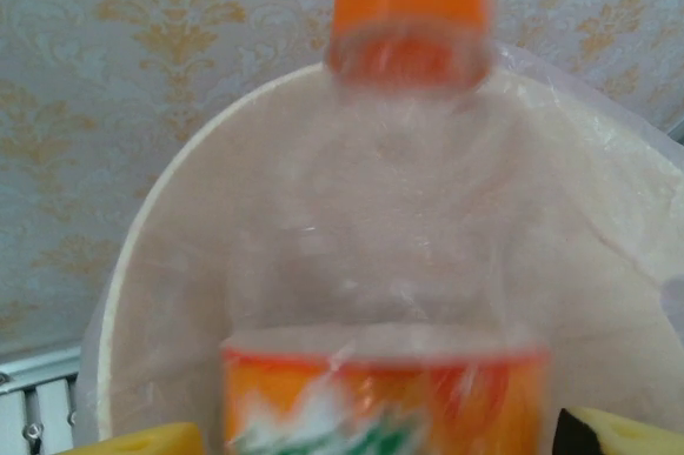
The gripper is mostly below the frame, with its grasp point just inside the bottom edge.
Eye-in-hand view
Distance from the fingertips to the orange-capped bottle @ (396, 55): 14.6 cm.
